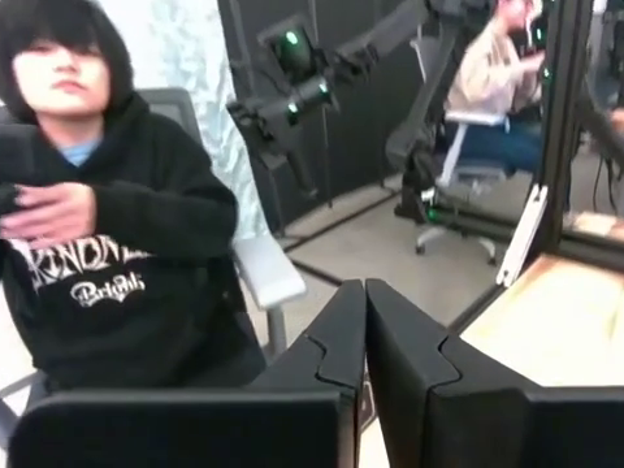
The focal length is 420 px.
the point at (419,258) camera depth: 93.9 inches
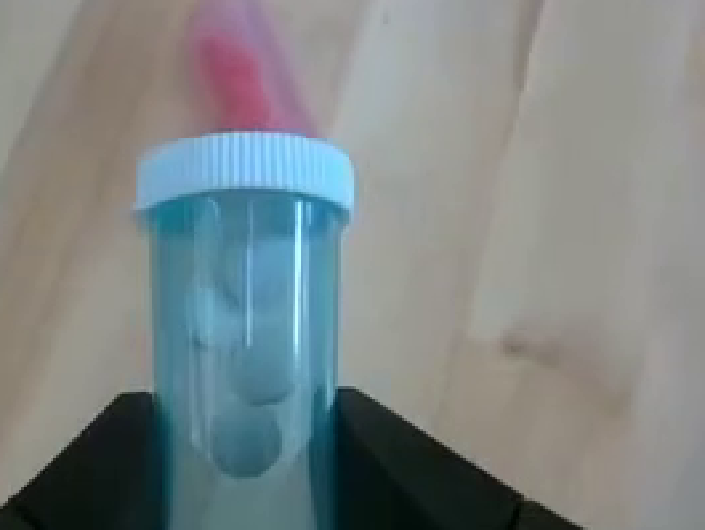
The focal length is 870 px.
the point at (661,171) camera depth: 10.0 inches
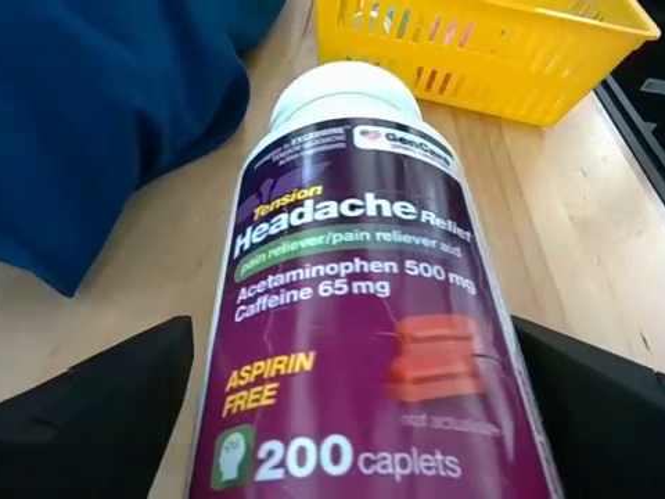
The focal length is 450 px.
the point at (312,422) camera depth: 2.4 inches
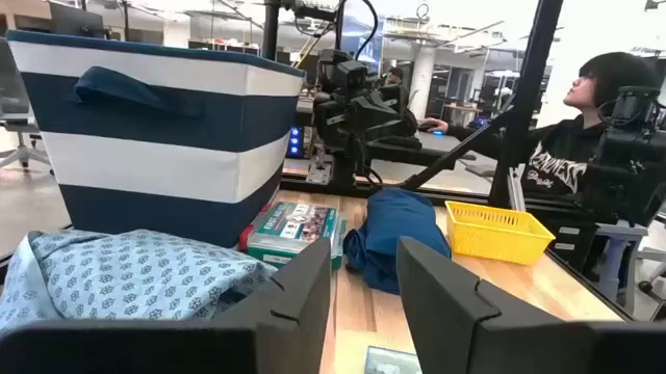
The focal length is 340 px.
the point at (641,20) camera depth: 130.1 inches
